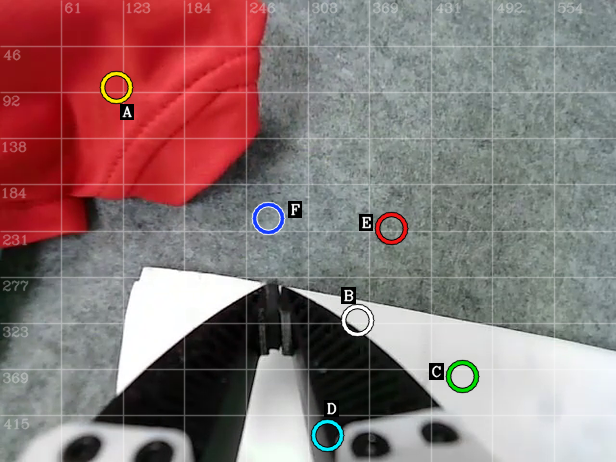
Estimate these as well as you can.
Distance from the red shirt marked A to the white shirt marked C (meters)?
0.138
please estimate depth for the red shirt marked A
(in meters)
0.110
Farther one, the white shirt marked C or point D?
white shirt marked C
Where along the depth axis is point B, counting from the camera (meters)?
0.148
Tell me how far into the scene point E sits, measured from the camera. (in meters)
0.154
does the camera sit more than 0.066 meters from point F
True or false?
true
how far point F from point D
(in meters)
0.085
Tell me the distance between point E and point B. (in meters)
0.034
